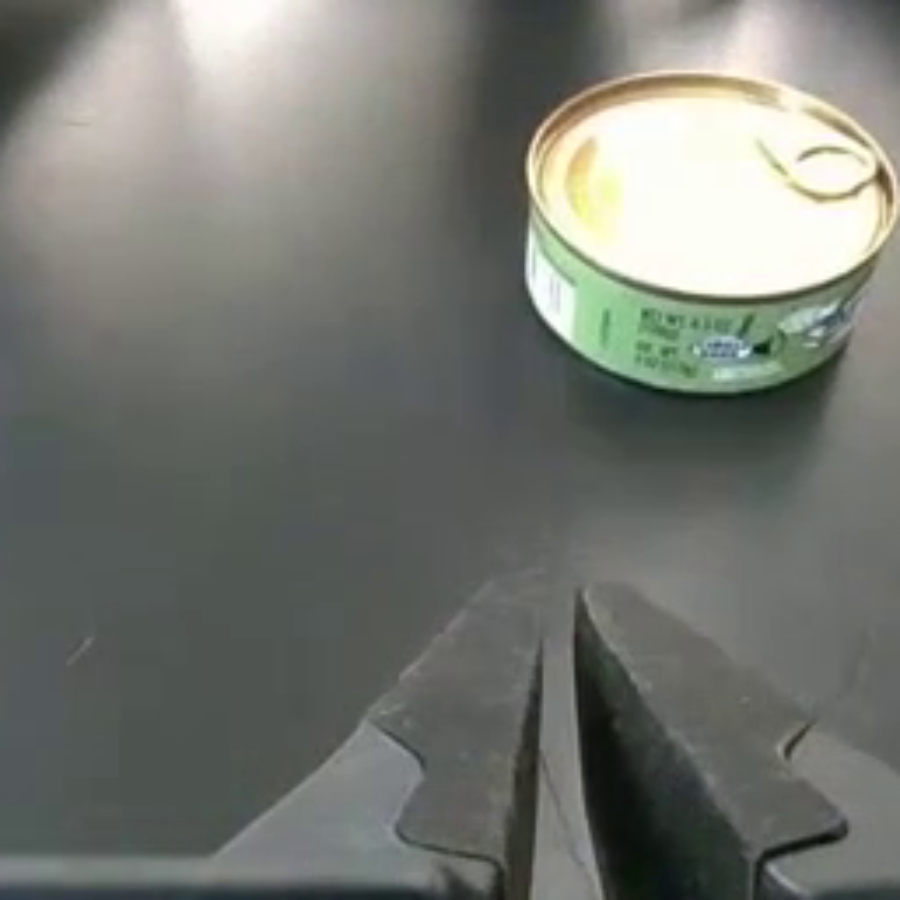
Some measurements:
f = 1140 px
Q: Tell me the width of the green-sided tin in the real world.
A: 3.1 inches
